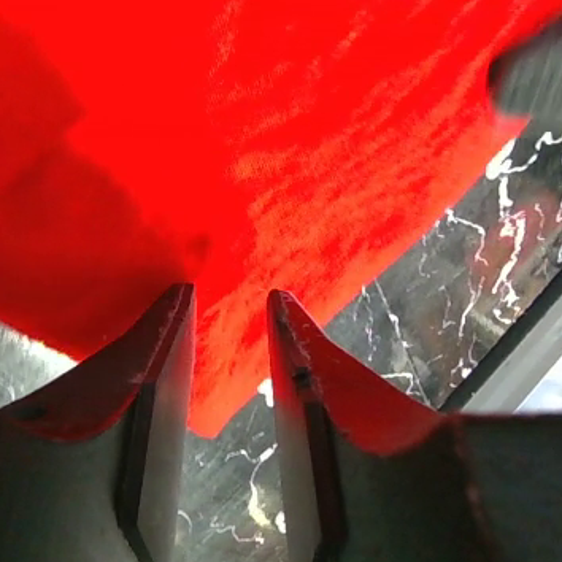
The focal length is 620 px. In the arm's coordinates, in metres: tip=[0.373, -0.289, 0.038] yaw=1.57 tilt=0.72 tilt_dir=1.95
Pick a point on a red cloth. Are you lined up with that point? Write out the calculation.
Red cloth: at (56, 75)
Spot straight below the gripper: (212, 286)
Error right in the picture ≈ -0.028 m
Error up in the picture ≈ 0.059 m
Picture right, in the arm's axes = (cos(yaw), sin(yaw)) = (cos(1.57), sin(1.57)) = (0.001, 1.000)
Picture up, in the arm's axes = (-sin(yaw), cos(yaw)) = (-1.000, 0.001)
Move = error right × picture right + error up × picture up = -0.028 × (0.001, 1.000) + 0.059 × (-1.000, 0.001) = (-0.059, -0.028) m
Goal = tip + move = (0.373, -0.289) + (-0.059, -0.028) = (0.314, -0.317) m
Length of the move = √((-0.059)² + (-0.028)²) = 0.065 m
Lined up (within 0.02 m)? 0.065 ≥ 0.02, so no
